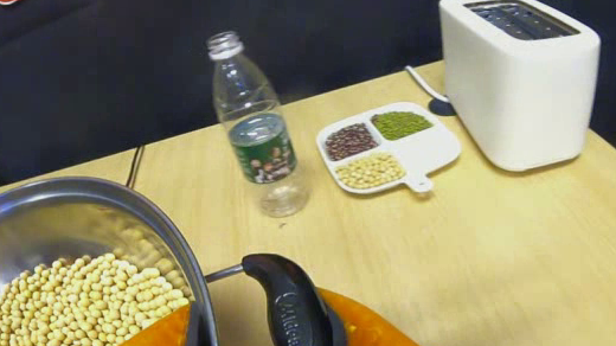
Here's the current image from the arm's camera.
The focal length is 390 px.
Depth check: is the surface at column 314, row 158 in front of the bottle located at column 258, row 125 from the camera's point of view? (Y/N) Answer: N
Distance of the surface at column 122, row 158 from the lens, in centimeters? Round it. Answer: Close to 62 cm.
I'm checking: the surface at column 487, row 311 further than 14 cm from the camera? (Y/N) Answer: Y
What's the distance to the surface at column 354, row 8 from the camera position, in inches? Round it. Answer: It's roughly 24 in from the lens.
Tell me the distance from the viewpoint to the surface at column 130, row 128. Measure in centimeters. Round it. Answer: The depth is 67 cm.
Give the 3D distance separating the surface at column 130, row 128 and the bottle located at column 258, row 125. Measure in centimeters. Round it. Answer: About 44 cm.
